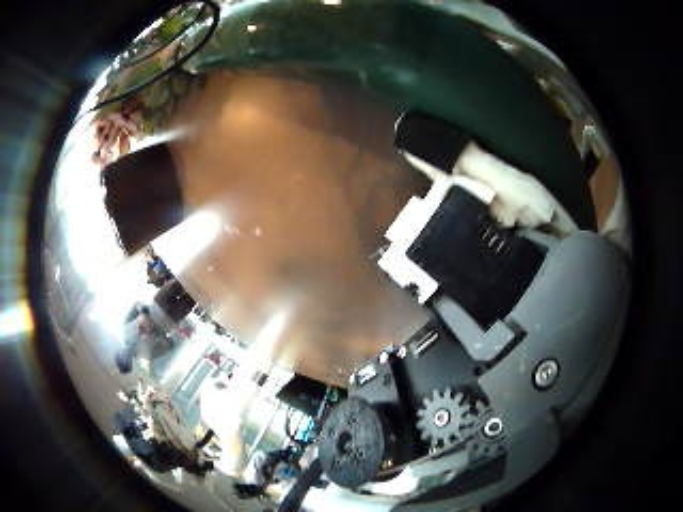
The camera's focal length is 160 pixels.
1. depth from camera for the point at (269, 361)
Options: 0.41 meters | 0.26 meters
0.41 meters
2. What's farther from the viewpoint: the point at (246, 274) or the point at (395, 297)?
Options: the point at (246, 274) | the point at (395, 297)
the point at (246, 274)
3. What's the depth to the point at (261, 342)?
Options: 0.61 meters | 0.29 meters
0.29 meters
